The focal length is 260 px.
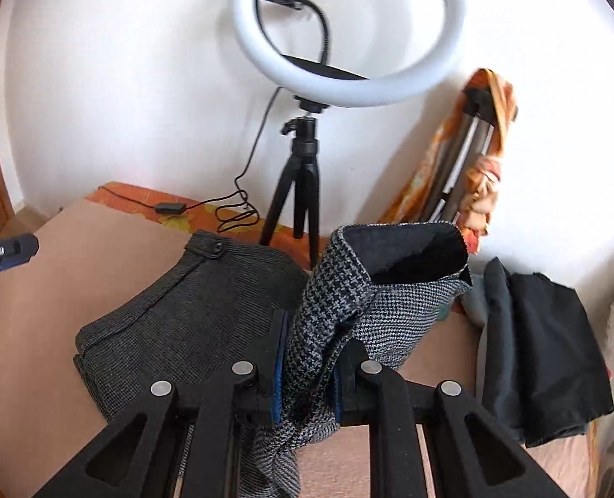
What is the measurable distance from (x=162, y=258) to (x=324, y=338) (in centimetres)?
33.5

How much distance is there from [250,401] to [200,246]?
29.3cm

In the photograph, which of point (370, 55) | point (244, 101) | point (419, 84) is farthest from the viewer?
point (244, 101)

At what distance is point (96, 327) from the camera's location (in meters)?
0.21

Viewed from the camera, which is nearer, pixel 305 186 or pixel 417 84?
pixel 417 84

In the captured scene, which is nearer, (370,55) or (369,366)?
(369,366)

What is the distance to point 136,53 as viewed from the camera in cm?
30.8

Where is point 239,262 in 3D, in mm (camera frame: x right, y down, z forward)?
(-81, 16, 312)

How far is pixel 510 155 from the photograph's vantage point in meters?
0.27

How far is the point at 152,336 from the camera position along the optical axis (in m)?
0.24

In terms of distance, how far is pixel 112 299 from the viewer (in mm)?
270

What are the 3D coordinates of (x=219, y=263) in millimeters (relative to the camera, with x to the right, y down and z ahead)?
(-107, 18, 314)

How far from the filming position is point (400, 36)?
23.5cm

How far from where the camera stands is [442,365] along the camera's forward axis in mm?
278

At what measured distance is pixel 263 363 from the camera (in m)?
0.08

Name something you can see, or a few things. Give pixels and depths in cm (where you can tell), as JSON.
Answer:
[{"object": "cloth-wrapped stand", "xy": [475, 164], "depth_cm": 22.8}, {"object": "tan tabletop", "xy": [34, 305]}, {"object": "black tripod", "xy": [300, 185], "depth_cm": 30.7}, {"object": "dark folded garment", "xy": [544, 357]}]

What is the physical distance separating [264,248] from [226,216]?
0.16 metres

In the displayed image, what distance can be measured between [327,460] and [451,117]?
388 millimetres
